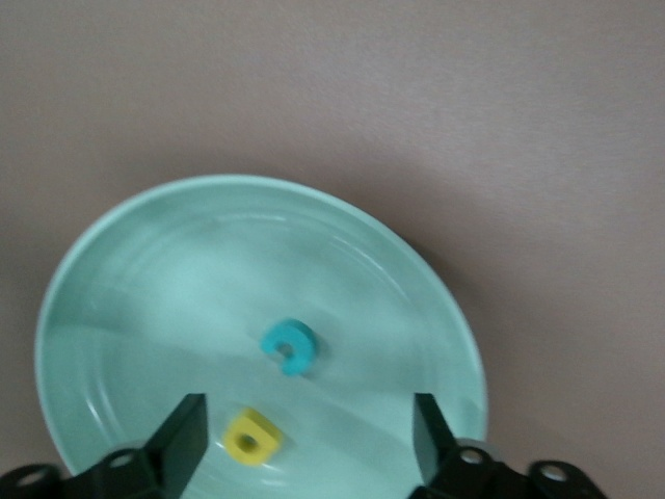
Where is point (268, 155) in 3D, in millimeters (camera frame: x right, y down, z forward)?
(-29, -42, 172)

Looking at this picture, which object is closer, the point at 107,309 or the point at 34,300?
the point at 107,309

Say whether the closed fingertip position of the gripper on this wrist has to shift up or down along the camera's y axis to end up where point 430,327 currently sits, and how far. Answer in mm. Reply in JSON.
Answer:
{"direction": "up", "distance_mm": 32}

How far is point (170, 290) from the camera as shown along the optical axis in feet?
0.598

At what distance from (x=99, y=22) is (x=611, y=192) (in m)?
0.222

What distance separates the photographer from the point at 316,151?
169 millimetres

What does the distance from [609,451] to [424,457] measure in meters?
0.113

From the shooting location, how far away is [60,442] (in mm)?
185

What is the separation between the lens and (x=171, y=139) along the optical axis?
17.5 centimetres

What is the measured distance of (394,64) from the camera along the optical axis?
15.8 cm

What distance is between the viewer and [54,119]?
0.179 m

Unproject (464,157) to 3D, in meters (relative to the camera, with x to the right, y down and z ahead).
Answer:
(0.052, -0.039, 0.163)

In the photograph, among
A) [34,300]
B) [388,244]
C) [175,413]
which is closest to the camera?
[175,413]

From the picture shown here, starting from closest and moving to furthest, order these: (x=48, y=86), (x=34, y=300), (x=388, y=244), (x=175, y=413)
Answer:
(x=175, y=413) → (x=388, y=244) → (x=48, y=86) → (x=34, y=300)

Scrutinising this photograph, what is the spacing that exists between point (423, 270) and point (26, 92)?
0.189 m

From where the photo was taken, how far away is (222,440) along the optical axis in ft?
0.645

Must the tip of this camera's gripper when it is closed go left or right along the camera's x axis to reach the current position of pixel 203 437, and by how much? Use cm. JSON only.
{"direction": "left", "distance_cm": 3.9}

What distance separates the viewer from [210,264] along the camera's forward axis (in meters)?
0.178

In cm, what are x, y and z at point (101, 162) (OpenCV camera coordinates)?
(-10.6, -4.1, 18.1)

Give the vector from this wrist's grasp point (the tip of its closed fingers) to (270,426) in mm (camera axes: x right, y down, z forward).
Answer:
(-21, 21, 30)

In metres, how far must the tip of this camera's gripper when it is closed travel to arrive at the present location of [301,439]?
0.040

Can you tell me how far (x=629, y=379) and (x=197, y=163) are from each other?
21.2cm

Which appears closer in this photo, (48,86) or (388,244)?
(388,244)

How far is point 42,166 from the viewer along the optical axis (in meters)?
0.185

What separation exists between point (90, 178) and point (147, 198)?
4.8 cm

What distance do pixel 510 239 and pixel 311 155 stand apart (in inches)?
3.58

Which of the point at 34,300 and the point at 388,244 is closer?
the point at 388,244
